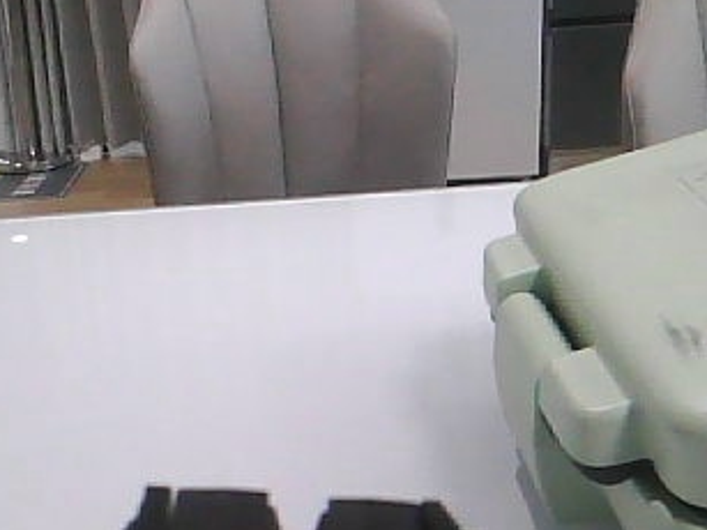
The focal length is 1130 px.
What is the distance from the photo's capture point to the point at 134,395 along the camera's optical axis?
586 millimetres

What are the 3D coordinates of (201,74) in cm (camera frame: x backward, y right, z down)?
(-163.6, -22.0, -27.4)

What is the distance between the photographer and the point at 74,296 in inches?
28.58

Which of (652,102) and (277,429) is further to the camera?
(652,102)

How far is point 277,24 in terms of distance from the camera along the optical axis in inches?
67.19

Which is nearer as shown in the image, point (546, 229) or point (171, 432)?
point (546, 229)

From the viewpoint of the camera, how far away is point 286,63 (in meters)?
1.71

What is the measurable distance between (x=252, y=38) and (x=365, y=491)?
1.29m

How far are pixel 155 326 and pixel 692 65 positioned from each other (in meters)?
0.86

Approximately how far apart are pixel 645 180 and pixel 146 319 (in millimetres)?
317

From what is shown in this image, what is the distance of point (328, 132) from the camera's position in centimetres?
173.6

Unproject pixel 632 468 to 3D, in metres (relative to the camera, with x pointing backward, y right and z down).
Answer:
(-0.373, 0.091, 0.067)

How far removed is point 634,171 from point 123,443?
0.892 ft

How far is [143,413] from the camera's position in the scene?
1.857 feet

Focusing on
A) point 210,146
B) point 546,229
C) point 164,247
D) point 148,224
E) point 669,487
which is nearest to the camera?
point 669,487

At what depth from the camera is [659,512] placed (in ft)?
1.18

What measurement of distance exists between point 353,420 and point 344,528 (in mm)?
449

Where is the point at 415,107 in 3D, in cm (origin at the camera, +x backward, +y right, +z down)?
(-168.4, 9.1, -23.3)

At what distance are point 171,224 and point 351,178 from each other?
0.91m

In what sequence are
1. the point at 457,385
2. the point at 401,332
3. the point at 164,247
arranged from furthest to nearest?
the point at 164,247 > the point at 401,332 > the point at 457,385

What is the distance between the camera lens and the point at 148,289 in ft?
2.41

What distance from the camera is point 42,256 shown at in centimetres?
80.1

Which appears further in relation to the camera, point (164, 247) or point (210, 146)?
point (210, 146)
